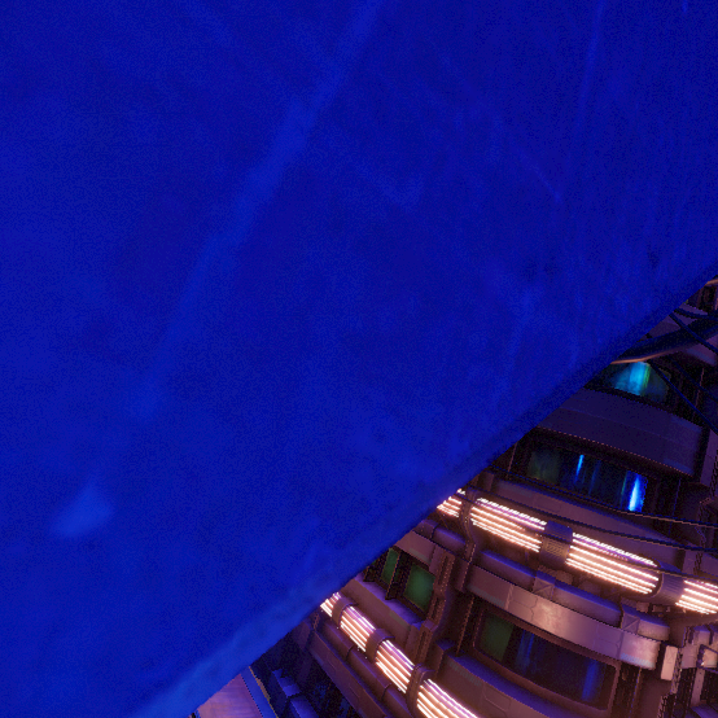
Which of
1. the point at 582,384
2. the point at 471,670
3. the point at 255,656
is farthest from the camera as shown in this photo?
the point at 471,670

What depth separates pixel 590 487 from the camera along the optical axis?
438 inches

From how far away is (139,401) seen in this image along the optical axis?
487 millimetres

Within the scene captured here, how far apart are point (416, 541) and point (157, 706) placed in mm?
13480

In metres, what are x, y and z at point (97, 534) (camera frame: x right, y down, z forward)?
(-0.30, 0.20, 0.47)

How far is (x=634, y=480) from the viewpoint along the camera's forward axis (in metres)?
11.1

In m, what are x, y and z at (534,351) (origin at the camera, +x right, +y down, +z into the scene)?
(0.40, -0.02, 0.96)

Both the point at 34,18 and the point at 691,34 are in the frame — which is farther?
the point at 691,34

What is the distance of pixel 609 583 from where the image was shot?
9829 mm

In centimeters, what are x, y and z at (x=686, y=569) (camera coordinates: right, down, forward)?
(797, 515, 1026)

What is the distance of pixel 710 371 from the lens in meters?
11.5

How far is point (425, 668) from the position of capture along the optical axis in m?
10.6

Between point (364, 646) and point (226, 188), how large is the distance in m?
14.3

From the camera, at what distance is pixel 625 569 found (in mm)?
9369

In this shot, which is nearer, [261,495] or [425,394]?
[261,495]

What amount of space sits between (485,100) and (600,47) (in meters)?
0.51

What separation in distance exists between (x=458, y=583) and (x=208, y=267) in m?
12.5

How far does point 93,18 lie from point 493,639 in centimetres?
1351

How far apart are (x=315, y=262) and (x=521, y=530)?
11267 mm

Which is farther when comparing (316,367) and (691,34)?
(691,34)

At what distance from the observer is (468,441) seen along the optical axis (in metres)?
0.84

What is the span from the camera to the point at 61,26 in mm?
435

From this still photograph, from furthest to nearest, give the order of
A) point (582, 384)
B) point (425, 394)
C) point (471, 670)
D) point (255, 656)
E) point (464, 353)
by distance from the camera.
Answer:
point (471, 670) > point (582, 384) > point (464, 353) > point (425, 394) > point (255, 656)
